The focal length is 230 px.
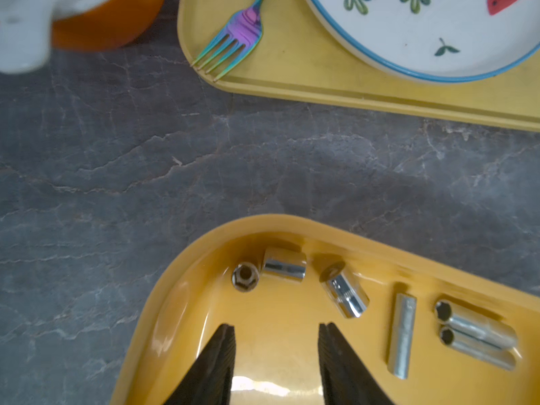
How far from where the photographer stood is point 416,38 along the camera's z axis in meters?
0.152

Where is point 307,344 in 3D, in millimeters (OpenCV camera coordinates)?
(24, 84, 141)

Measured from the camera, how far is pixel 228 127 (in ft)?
0.502

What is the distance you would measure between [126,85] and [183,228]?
95 mm

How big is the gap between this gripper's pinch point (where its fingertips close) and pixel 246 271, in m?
0.039

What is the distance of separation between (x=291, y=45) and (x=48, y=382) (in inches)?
9.82

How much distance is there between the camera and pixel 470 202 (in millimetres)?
160

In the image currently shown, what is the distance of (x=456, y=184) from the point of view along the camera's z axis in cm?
16.0

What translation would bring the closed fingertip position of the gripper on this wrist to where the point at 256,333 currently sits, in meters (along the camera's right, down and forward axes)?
(-0.011, 0.025, 0.045)

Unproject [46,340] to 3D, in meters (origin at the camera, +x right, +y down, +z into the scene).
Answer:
(-0.134, 0.078, 0.138)

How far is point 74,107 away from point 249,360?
18.6 cm

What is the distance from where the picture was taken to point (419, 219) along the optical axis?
0.157 meters

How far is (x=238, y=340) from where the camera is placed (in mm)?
139

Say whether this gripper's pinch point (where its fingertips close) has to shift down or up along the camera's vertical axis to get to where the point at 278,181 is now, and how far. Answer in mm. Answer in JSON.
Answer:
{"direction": "up", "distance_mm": 64}

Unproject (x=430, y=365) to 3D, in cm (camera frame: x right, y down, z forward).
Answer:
(10.6, 10.1, 14.6)

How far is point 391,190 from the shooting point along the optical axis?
0.514ft

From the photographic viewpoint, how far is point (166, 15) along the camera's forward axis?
156 mm

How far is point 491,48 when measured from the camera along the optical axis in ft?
0.501

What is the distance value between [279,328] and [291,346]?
1.3cm

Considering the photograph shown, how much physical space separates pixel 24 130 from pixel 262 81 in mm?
152

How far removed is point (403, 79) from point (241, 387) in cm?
21.7

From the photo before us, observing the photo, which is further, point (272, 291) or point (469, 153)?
point (469, 153)

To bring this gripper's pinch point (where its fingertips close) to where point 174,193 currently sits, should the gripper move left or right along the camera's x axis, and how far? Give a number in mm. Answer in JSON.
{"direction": "left", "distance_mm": 64}

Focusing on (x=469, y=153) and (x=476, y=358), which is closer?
(x=476, y=358)
